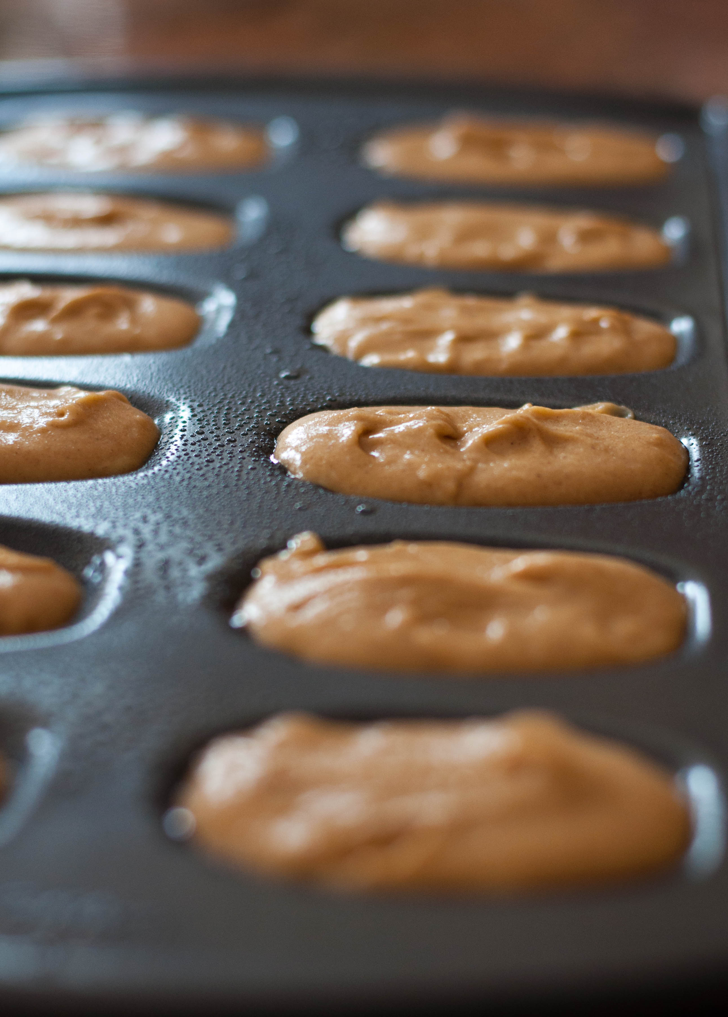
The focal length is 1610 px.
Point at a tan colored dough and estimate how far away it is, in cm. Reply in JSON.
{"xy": [433, 805], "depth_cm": 24.1}
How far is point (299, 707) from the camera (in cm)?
26.4
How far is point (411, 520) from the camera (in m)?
0.313
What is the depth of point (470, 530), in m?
0.310
